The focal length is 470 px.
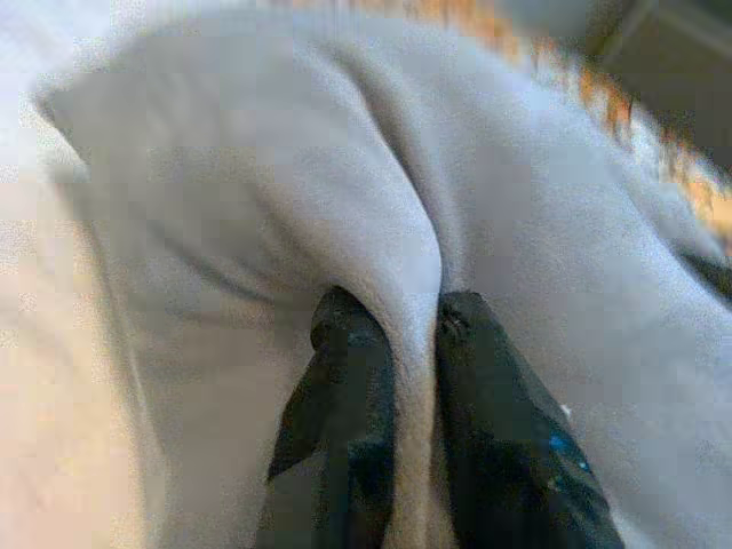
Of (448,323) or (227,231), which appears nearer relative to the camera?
(448,323)

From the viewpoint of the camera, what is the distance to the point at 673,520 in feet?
0.27

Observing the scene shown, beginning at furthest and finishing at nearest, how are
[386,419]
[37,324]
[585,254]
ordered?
[37,324]
[585,254]
[386,419]

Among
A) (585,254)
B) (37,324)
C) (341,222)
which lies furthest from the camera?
(37,324)

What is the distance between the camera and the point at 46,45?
1.232ft

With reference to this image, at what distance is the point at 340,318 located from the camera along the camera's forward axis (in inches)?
3.05

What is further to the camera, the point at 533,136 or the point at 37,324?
the point at 37,324

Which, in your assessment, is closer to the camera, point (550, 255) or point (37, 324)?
point (550, 255)

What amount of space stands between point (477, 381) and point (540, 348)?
0.127 ft

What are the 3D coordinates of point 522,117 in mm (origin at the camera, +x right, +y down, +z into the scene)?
(41, -43, 125)

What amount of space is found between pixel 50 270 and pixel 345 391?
0.25 meters

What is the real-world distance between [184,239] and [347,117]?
0.06m

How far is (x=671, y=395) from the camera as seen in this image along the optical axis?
0.312 ft

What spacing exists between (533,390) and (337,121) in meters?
0.07

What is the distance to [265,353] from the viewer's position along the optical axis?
11.9cm

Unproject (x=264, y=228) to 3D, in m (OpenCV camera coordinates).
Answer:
(-0.023, -0.011, 0.103)

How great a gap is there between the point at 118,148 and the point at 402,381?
0.15m

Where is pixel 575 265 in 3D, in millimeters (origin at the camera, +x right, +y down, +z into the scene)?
(47, -3, 106)

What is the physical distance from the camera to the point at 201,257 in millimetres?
126

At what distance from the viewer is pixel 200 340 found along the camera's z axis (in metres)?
0.13

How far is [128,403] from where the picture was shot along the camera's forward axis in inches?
8.56

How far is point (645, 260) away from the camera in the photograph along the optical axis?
0.11 metres

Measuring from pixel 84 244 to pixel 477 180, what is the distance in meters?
0.24
